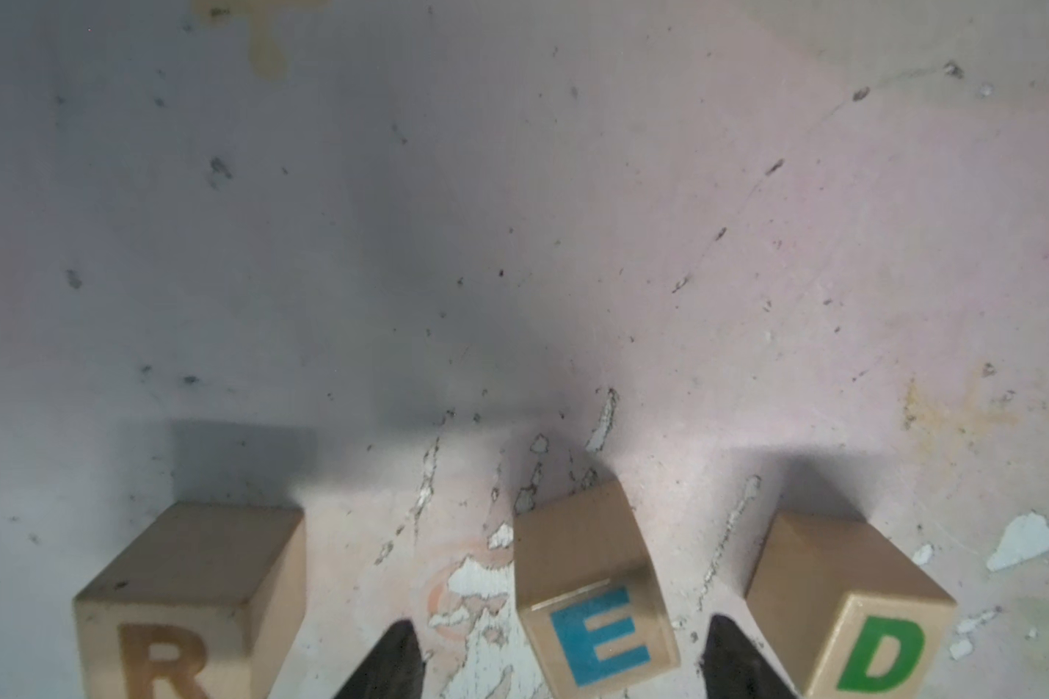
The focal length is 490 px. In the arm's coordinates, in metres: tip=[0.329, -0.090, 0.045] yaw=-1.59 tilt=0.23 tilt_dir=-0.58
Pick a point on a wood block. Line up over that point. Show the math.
Wood block: at (852, 614)
Going straight down, the gripper lands at: (558, 605)
Gap right in the picture ≈ 0.065 m
Gap up in the picture ≈ -0.009 m
Picture right, in the arm's axes = (cos(yaw), sin(yaw)) = (cos(-1.59), sin(-1.59)) = (-0.019, -1.000)
Picture up, in the arm's axes = (-sin(yaw), cos(yaw)) = (1.000, -0.019)
Move = gap right · picture right + gap up · picture up = 0.065 · (-0.019, -1.000) + (-0.009) · (1.000, -0.019) = (-0.010, -0.065) m
New position = tip + move = (0.329, -0.090) + (-0.010, -0.065) = (0.319, -0.155) m
Distance to move = √((-0.010)² + (-0.065)²) = 0.066 m
Lined up to begin with (within 0.02 m)? 0.066 ≥ 0.02, so no
